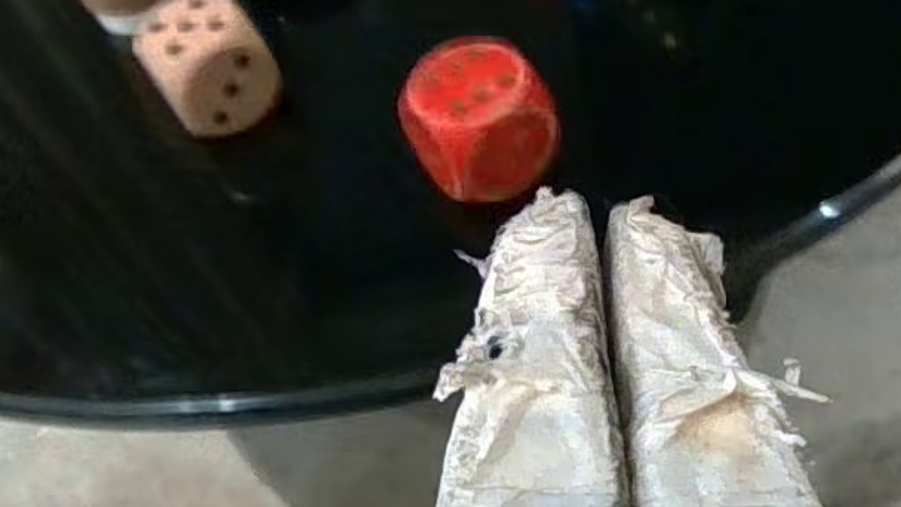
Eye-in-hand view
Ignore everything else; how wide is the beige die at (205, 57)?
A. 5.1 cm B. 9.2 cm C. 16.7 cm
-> A
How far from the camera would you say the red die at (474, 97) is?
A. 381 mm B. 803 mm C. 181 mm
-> A
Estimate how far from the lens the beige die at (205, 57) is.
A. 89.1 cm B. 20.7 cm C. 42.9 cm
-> C
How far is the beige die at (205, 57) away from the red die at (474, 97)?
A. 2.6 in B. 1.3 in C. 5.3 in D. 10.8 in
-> C
